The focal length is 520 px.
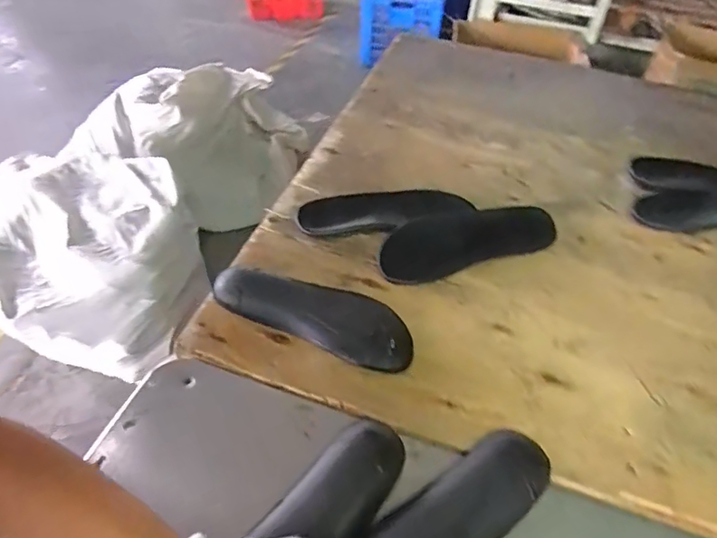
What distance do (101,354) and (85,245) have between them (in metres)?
0.274

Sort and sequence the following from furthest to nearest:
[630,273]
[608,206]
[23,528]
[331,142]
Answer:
[331,142]
[608,206]
[630,273]
[23,528]

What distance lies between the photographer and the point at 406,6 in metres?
2.584

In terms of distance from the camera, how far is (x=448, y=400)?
23.46 inches

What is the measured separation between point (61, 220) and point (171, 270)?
1.031 ft

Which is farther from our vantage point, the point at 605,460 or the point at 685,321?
the point at 685,321

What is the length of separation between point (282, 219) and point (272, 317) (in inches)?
7.43

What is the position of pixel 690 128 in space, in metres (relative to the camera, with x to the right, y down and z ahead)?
(0.672, -0.285, 1.048)

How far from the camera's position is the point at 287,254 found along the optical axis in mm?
746

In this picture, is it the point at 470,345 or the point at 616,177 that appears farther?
the point at 616,177

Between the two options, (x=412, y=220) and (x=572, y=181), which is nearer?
(x=412, y=220)

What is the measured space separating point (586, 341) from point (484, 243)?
188 millimetres

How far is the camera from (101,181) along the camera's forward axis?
4.847ft

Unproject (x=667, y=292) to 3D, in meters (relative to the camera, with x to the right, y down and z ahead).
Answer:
(0.438, 0.033, 0.733)

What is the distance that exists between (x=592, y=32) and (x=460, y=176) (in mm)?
1795

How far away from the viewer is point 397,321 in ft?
2.127

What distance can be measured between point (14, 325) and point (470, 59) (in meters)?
1.223

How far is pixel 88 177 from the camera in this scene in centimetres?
152.6

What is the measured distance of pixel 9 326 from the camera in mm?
1205

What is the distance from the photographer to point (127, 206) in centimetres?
140.3

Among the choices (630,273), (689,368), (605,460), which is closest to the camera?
(605,460)

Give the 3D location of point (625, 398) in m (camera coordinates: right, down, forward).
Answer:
(0.316, 0.154, 0.613)

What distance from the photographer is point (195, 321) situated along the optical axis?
0.654m
